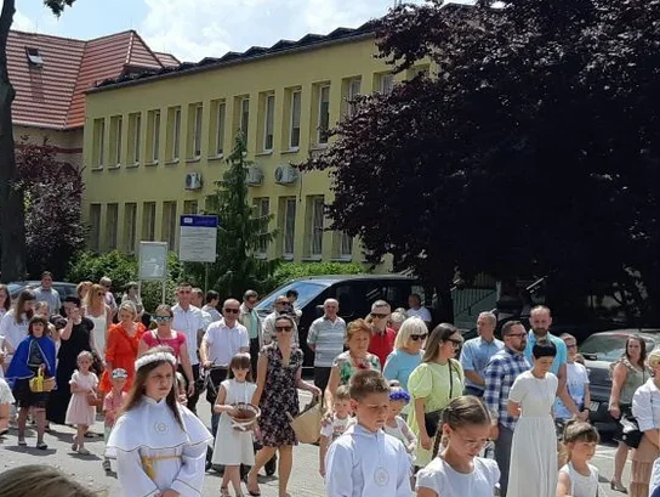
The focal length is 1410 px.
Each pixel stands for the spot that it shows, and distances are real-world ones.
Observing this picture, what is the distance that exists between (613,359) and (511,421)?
30.5ft

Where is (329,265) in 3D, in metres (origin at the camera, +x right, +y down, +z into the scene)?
(-0.02, 0.47, 39.42)

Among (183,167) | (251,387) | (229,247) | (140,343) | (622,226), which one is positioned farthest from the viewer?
(183,167)

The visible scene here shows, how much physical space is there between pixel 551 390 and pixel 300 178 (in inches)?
1243

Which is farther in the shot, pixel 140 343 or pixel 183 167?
pixel 183 167

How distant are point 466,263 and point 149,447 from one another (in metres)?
20.9

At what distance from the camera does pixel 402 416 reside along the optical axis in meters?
13.3

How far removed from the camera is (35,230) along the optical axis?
52.2 meters

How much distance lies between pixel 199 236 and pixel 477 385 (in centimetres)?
1533

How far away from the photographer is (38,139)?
6316 centimetres

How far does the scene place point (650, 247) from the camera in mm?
25599

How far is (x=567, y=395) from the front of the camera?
13.4 metres

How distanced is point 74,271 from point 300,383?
1436 inches

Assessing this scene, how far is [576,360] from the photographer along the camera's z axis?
56.3 feet

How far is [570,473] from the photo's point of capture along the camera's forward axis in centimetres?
1006

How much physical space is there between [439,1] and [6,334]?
14.4 metres

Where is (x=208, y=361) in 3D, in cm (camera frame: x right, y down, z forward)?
(-156, 145, 1806)

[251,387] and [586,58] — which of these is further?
[586,58]

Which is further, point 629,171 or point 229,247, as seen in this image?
point 229,247

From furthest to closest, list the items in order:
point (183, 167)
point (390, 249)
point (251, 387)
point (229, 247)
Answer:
point (183, 167)
point (229, 247)
point (390, 249)
point (251, 387)

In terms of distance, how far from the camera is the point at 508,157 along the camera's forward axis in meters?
27.1

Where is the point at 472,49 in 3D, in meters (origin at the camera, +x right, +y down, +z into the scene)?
(2.86, -4.00, 28.81)

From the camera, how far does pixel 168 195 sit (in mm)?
51231
